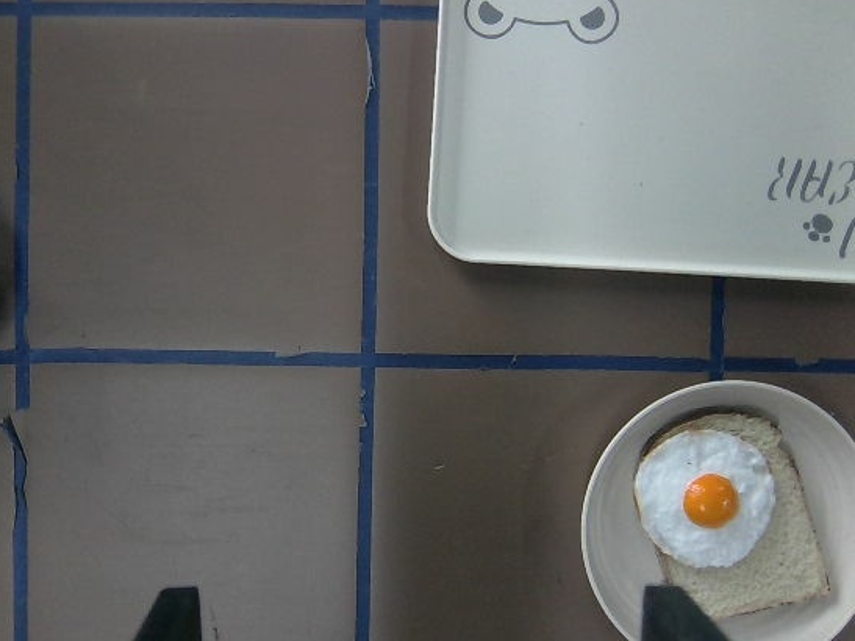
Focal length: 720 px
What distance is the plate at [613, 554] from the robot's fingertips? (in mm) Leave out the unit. 378
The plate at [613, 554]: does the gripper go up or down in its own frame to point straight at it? down
